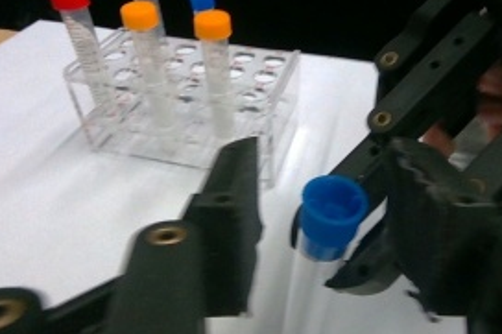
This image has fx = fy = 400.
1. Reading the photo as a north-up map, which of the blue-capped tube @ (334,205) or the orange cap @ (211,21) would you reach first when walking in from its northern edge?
The orange cap
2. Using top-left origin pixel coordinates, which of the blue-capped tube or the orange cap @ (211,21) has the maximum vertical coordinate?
The blue-capped tube
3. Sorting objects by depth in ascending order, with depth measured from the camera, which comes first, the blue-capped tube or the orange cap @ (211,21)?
The blue-capped tube
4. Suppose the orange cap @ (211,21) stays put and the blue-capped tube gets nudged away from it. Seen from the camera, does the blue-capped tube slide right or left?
Right
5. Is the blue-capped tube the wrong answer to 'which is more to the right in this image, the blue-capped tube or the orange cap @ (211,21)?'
No
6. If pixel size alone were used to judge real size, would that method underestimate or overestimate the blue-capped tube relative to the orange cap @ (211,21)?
Overestimate
